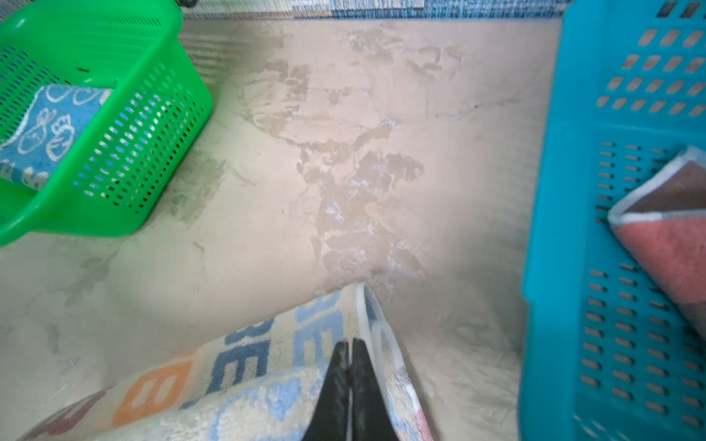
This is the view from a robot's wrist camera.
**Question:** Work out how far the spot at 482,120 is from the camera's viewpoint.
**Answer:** 228 mm

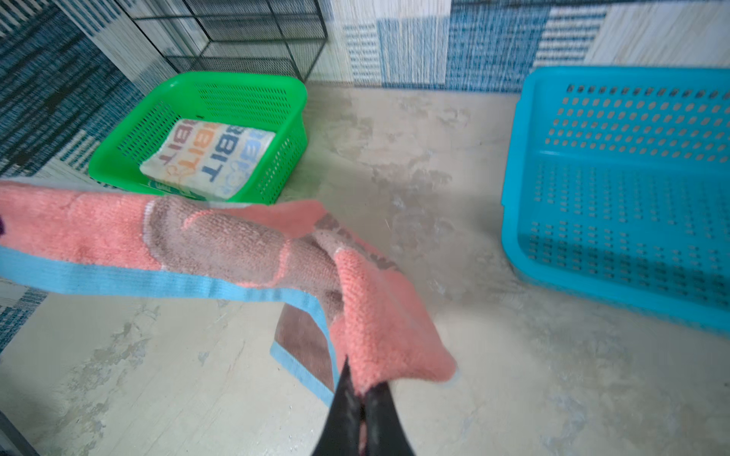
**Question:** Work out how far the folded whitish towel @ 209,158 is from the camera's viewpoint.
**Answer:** 460 mm

